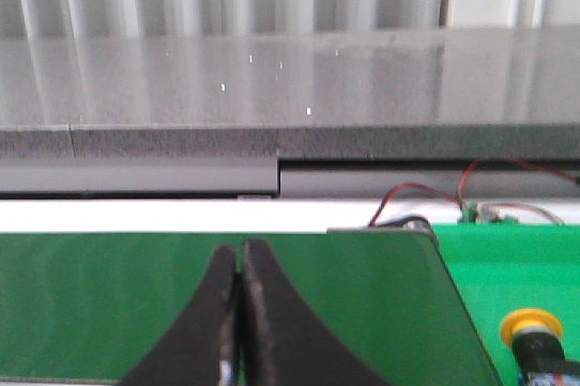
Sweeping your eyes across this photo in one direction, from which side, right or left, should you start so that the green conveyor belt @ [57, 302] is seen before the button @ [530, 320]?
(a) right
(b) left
b
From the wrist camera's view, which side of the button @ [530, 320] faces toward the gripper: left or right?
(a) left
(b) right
a
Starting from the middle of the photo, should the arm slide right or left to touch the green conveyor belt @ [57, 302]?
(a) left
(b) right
a
